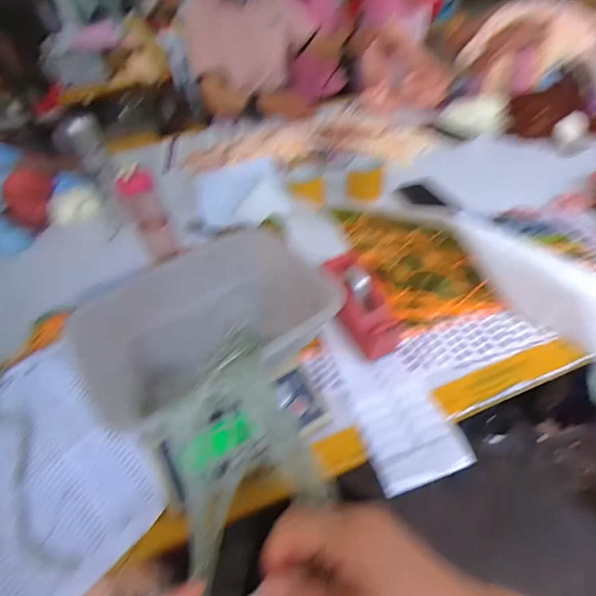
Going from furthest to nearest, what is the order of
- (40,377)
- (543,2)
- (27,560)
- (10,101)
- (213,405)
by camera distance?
(10,101), (543,2), (40,377), (27,560), (213,405)

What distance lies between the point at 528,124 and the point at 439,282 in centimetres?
70.6

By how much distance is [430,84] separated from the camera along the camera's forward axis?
1237 millimetres

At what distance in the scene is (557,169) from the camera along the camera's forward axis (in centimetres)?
93.6

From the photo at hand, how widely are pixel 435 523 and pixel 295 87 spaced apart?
1466 mm

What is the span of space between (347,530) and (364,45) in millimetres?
1351

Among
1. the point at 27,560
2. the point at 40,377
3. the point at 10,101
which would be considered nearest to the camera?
the point at 27,560

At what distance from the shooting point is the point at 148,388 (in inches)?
16.82

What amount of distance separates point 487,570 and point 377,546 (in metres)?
0.875

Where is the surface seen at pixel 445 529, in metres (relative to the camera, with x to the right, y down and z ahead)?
(0.362, 0.569, 0.913)

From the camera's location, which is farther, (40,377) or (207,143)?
(207,143)

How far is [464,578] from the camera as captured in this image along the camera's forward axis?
0.217m

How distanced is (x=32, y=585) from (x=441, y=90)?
151.3cm

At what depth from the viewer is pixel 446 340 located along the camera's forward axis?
0.532 m

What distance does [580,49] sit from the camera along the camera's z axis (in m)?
1.014

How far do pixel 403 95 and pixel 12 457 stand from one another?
1.379 m

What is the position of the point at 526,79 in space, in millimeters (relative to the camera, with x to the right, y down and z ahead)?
(619, -590, 1005)

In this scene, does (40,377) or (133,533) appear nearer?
(133,533)

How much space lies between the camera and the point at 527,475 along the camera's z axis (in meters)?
1.027

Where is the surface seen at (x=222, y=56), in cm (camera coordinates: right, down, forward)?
(-23.8, -75.7, 116.6)

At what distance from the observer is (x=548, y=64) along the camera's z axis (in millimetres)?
983

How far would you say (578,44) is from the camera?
3.285ft

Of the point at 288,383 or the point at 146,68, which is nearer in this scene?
the point at 288,383
